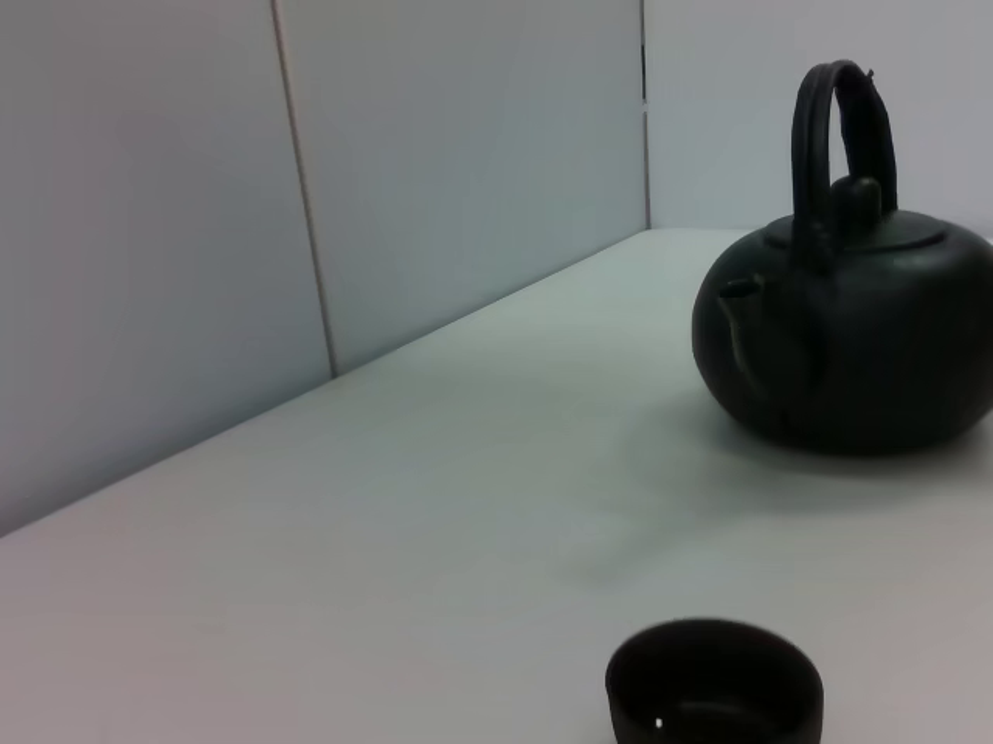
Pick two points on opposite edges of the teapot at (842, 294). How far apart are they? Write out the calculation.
Actual span: about 16.1 cm
Edges: (842, 61), (842, 454)
Apparent span = 454 - 61 = 393 px
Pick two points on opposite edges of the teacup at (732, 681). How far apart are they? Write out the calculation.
Actual span: about 5.1 cm
Edges: (605, 681), (821, 681)
Apparent span = 821 - 605 = 216 px
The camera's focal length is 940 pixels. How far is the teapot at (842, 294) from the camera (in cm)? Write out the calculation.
Distance from the camera = focal length * actual span / apparent span = 940 * 16.1 / 393 = 38.5 cm
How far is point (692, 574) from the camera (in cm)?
32.7
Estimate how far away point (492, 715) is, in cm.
27.0
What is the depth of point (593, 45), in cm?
73.0
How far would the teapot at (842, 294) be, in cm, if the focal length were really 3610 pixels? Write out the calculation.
Distance from the camera = focal length * actual span / apparent span = 3610 * 16.1 / 393 = 147.9 cm
